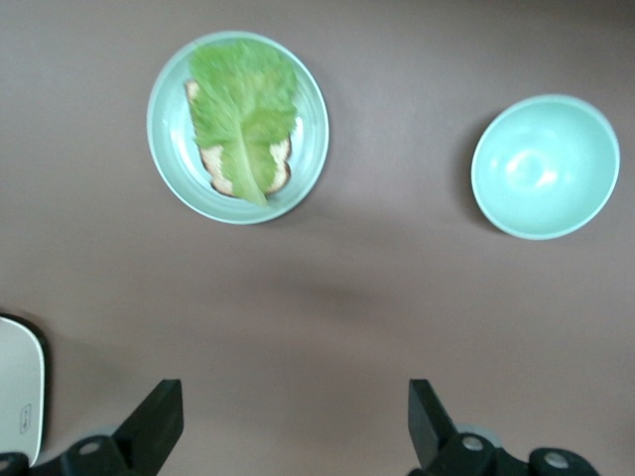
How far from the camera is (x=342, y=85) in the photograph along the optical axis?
0.42 metres

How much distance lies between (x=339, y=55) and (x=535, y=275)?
331 millimetres

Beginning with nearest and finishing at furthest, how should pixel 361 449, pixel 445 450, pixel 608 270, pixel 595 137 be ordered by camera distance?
1. pixel 445 450
2. pixel 595 137
3. pixel 608 270
4. pixel 361 449

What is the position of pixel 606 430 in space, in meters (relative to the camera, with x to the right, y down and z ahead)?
(0.353, 0.233, 0.471)

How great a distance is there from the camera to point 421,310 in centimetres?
46.2

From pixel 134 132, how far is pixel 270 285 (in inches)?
9.51

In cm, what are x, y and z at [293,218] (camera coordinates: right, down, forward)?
(-3.2, -2.8, 45.4)

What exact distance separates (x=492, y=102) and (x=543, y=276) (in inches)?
8.05

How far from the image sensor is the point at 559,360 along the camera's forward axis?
45.8cm

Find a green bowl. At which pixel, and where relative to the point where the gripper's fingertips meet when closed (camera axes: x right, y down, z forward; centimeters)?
[546, 167], offset (24.9, -14.2, 24.0)

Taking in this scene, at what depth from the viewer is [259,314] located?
0.48 meters

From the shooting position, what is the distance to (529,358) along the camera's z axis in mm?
461

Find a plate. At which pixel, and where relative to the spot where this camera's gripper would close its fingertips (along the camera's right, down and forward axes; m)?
[164, 130], offset (-0.165, -0.188, 0.265)

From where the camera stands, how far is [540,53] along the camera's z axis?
0.39m

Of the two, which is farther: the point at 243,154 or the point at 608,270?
the point at 608,270

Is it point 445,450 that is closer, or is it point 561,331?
point 445,450

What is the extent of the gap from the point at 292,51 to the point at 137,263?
0.32m

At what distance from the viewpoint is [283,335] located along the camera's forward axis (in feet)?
1.59

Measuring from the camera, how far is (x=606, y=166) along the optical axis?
0.37 meters
